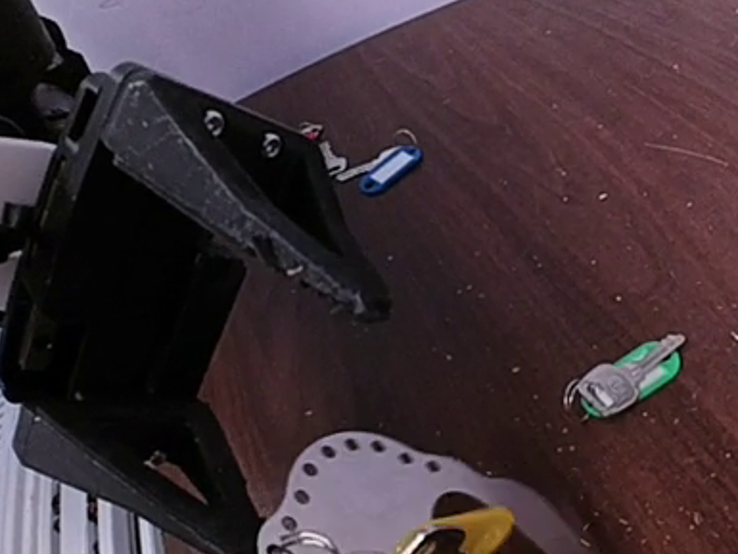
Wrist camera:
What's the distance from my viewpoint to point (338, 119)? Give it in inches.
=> 20 inches
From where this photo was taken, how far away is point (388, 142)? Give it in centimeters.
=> 47 centimeters
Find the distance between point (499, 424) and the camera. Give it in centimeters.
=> 27 centimeters
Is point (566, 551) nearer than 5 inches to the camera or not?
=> no
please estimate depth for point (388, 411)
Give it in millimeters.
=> 299 millimeters
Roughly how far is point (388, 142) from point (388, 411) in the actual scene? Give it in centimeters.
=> 23 centimeters
